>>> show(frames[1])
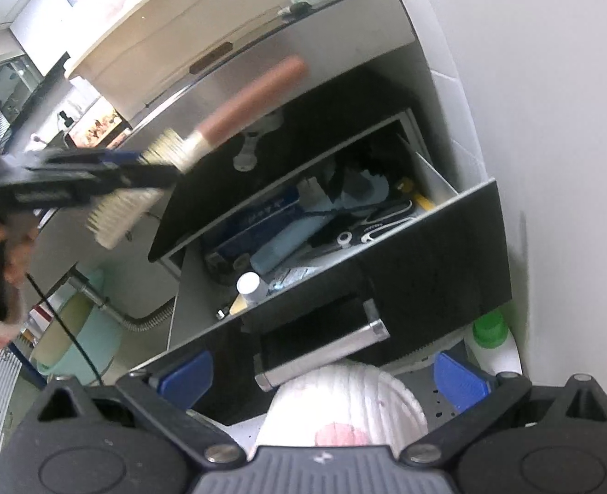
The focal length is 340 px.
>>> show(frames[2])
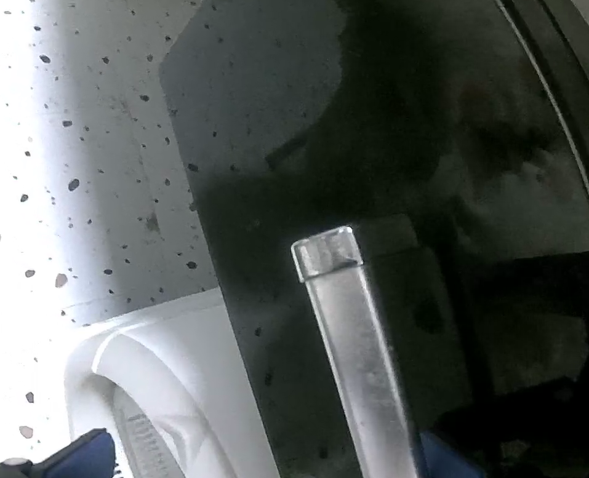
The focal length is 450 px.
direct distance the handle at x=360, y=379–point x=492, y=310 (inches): 1.8
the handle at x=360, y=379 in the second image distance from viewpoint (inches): 5.0
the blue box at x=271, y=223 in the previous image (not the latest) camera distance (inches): 22.3
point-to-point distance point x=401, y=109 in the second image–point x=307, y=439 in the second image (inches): 6.0
